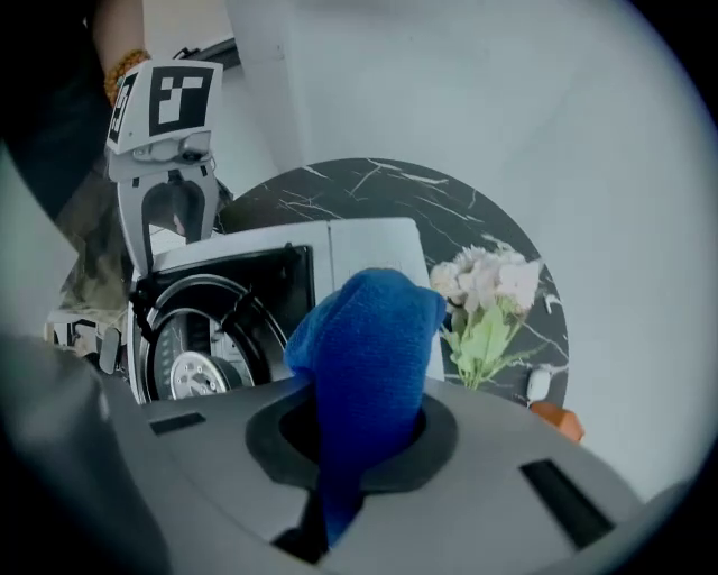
<question>How far from the camera would you say the point at (419, 240) is?
1) 257 millimeters
2) 132 millimeters</question>
<answer>2</answer>
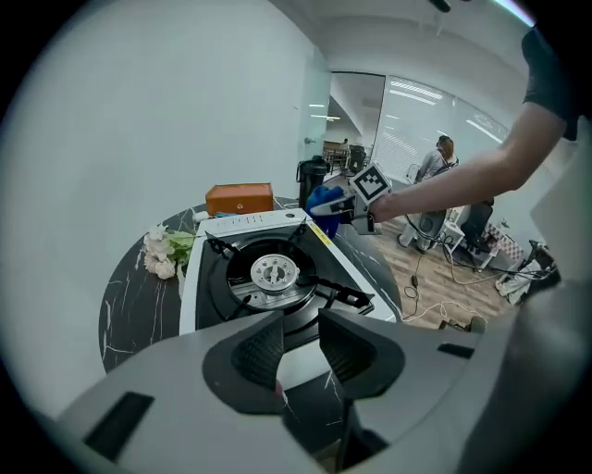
<question>How far from the camera would you say the point at (224, 265) is?
1) 199 millimeters
2) 310 millimeters
3) 484 millimeters
4) 128 millimeters</question>
<answer>1</answer>
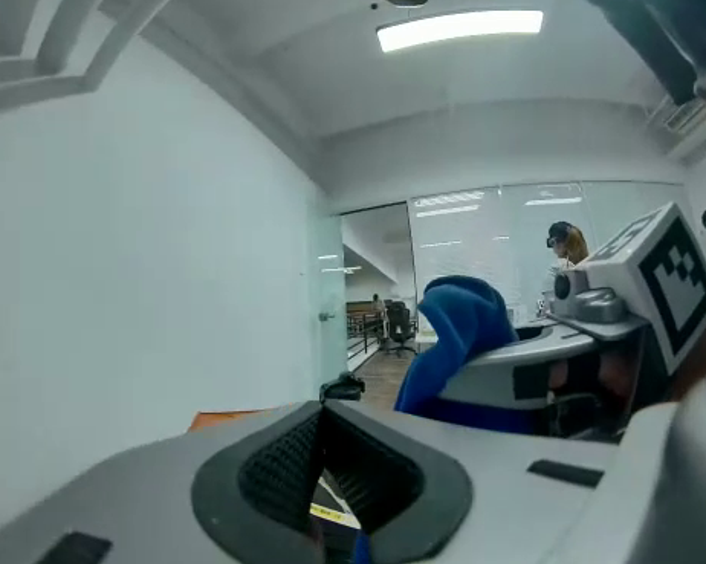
<question>How far from the camera would you say the point at (411, 153) is?
1) 1357 millimeters
2) 2435 millimeters</question>
<answer>2</answer>
